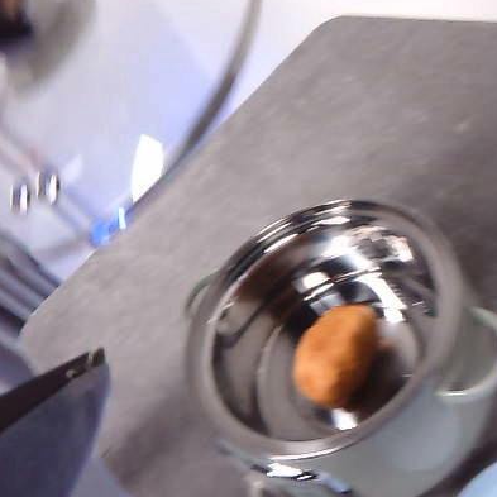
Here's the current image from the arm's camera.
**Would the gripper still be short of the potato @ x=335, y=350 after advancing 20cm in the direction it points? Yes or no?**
yes

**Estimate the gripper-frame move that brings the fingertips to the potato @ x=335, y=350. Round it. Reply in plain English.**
Measured from the fingertips in gripper coordinates, the potato @ x=335, y=350 lies 0.02m right, 0.17m down and 0.29m forward.

